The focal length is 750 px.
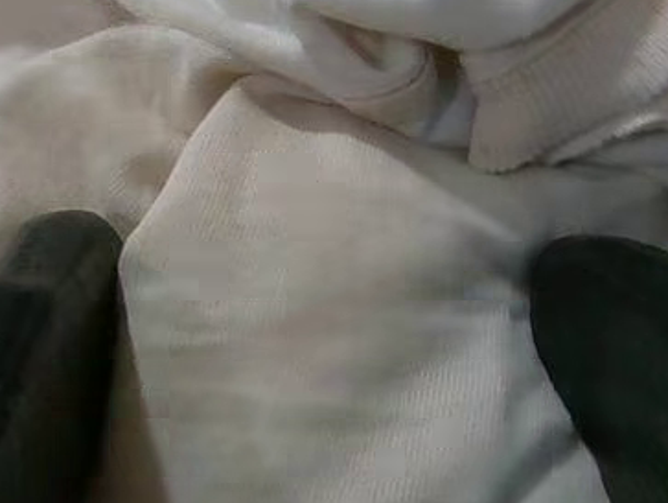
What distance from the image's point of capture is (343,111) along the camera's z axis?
0.327 feet

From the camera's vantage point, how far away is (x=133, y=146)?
0.346ft

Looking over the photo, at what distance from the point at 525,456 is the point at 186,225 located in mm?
49

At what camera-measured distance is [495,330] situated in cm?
9.5

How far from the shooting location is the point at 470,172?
9.9cm

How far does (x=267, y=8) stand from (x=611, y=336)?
0.184 ft

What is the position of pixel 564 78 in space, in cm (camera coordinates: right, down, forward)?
(2.6, -2.0, 8.6)

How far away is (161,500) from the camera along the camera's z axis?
0.09m

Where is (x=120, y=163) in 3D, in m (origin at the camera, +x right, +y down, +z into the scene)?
(-0.031, -0.013, 0.105)

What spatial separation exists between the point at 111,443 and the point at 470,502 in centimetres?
4.2

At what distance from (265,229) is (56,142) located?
0.117 ft

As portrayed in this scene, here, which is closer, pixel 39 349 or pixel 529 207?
pixel 39 349

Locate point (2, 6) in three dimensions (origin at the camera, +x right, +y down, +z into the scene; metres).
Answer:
(-0.055, -0.040, 0.118)

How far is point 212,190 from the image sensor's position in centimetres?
9.5

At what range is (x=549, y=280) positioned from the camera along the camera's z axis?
0.09 meters

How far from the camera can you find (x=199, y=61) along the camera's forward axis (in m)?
0.10

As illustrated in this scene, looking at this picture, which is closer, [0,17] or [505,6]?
[505,6]

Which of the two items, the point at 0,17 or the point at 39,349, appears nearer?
the point at 39,349

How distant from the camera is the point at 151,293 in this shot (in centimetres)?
9.1

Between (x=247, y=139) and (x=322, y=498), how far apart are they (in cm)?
4.6
